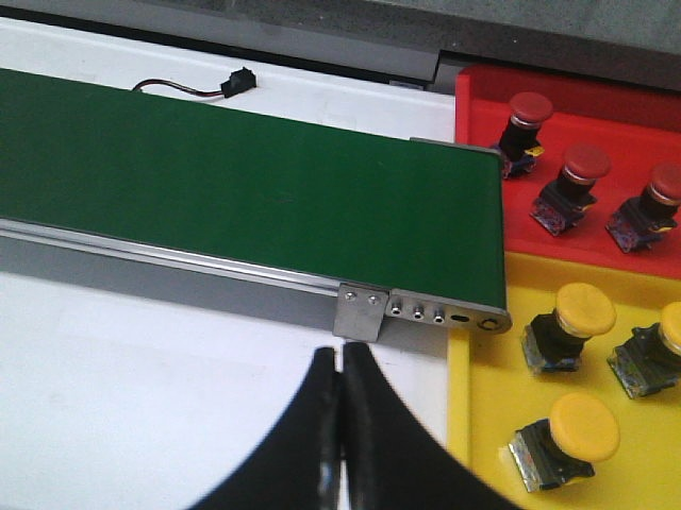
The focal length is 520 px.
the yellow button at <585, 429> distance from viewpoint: 0.29m.
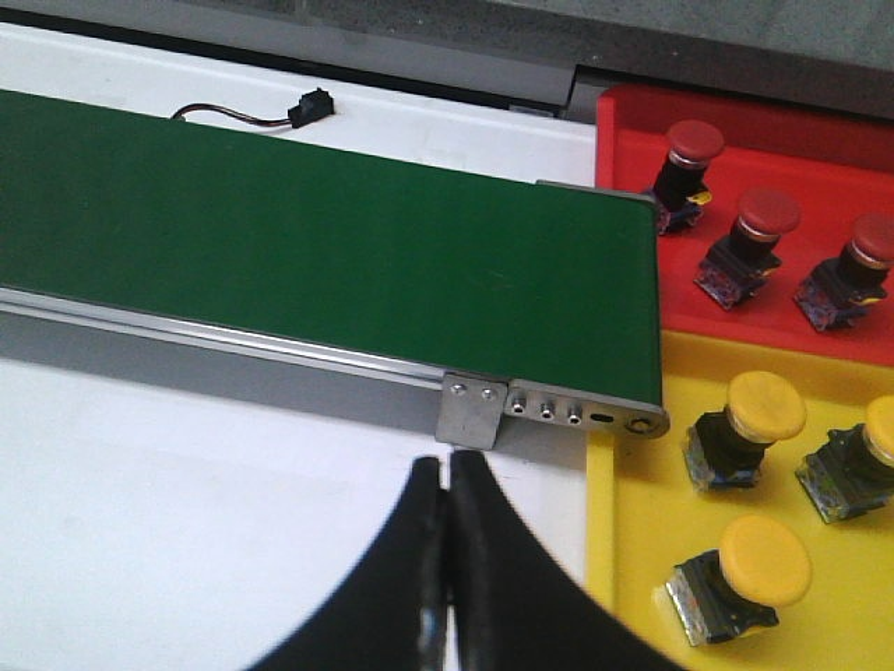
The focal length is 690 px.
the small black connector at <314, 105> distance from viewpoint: 0.56m.
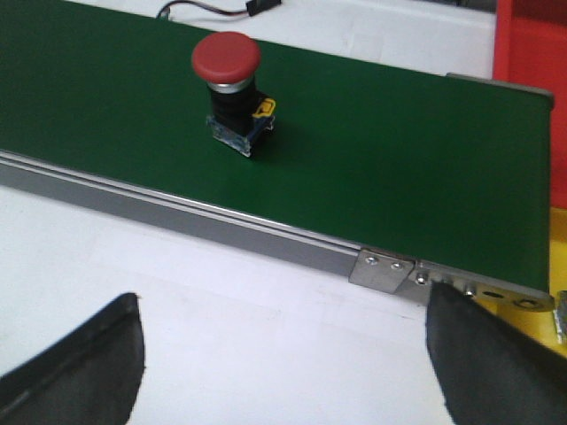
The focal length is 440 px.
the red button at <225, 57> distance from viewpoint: 0.23m.
